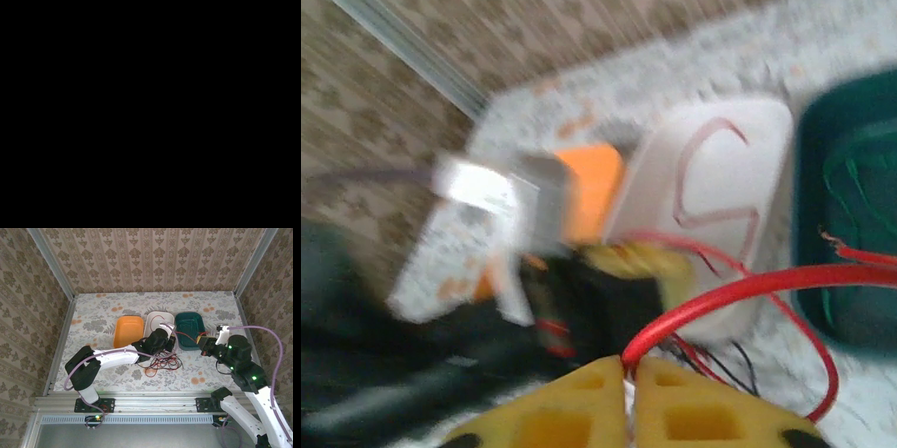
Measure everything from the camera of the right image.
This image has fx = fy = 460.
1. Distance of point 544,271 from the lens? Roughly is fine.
Maybe 9 inches.
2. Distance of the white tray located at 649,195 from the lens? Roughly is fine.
Maybe 20 inches.
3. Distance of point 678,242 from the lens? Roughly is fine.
Maybe 19 inches.
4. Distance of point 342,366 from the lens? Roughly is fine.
Maybe 7 inches.
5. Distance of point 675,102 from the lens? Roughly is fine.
Maybe 24 inches.
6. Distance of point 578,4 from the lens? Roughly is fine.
Maybe 28 inches.
